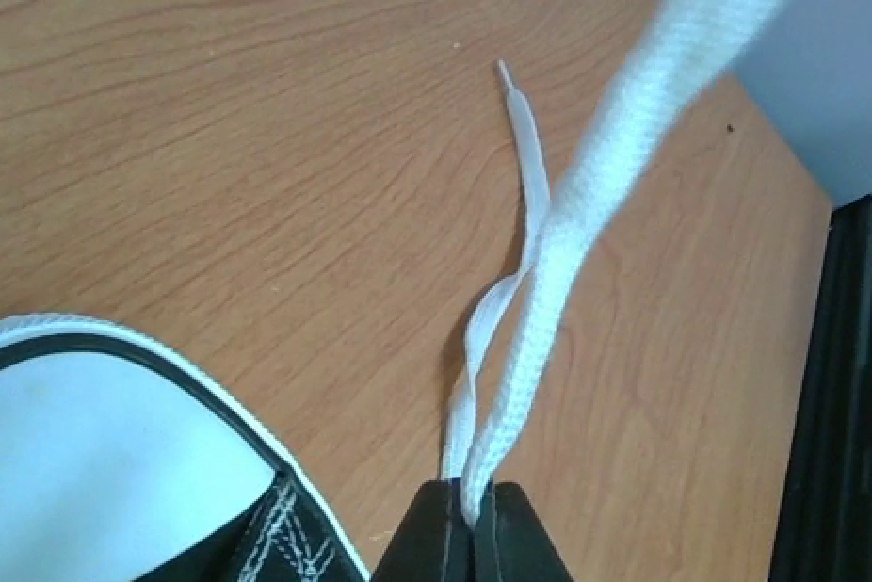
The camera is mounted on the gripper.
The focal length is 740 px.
Which side would I find the shoe on relative to my fingers, left or right?
left

In the tool frame, what's the up-or-down component of the offset to the shoe from the tool axis (cm)? Count down as positive.
+2.6

